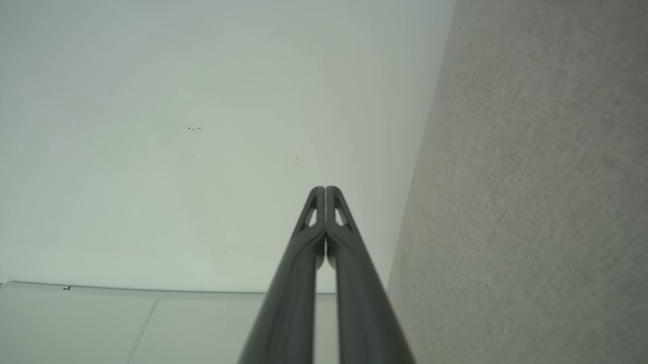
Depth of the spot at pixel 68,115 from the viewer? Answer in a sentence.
Seen from the camera, the spot at pixel 68,115 lies at a depth of 0.482 m.

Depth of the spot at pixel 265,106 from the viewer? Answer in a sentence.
Seen from the camera, the spot at pixel 265,106 lies at a depth of 0.463 m.

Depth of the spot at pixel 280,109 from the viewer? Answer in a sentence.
Seen from the camera, the spot at pixel 280,109 lies at a depth of 0.468 m.

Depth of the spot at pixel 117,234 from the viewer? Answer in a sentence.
Seen from the camera, the spot at pixel 117,234 lies at a depth of 0.626 m.

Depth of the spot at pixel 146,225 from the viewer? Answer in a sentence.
Seen from the camera, the spot at pixel 146,225 lies at a depth of 0.611 m.

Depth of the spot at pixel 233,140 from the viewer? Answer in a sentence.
Seen from the camera, the spot at pixel 233,140 lies at a depth of 0.498 m.

